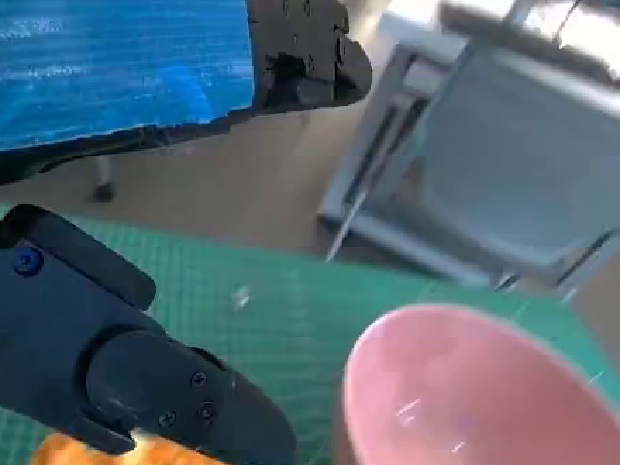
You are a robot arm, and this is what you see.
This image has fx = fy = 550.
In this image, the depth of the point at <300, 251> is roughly 148.2 centimetres.
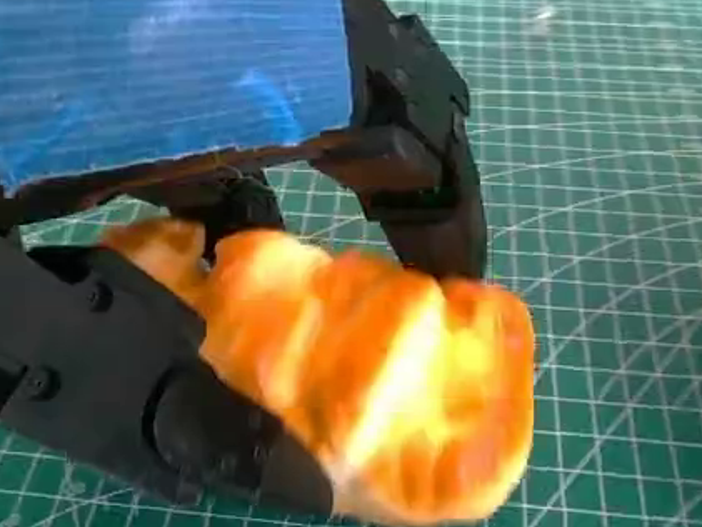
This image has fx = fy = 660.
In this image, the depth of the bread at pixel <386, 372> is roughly 12.7 centimetres.
